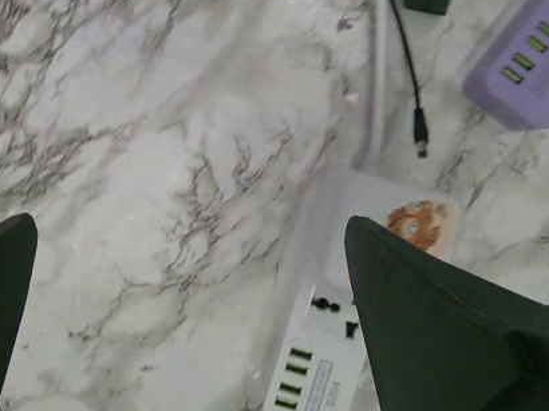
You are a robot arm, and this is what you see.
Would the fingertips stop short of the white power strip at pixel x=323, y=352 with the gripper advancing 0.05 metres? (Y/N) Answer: N
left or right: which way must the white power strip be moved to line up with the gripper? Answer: left
